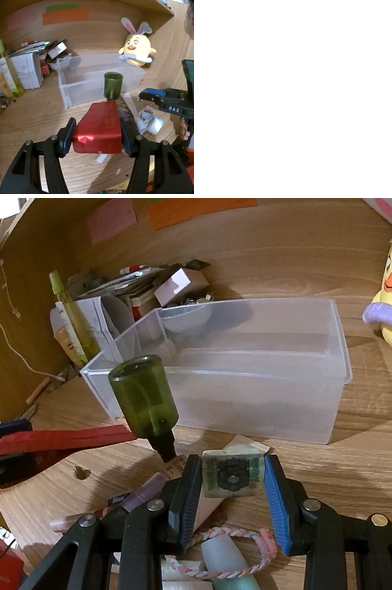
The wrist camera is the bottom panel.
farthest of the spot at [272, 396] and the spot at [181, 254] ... The spot at [181, 254].
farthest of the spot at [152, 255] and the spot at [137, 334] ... The spot at [152, 255].
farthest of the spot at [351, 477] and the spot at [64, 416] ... The spot at [64, 416].
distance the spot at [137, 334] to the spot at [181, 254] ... 8.1in.
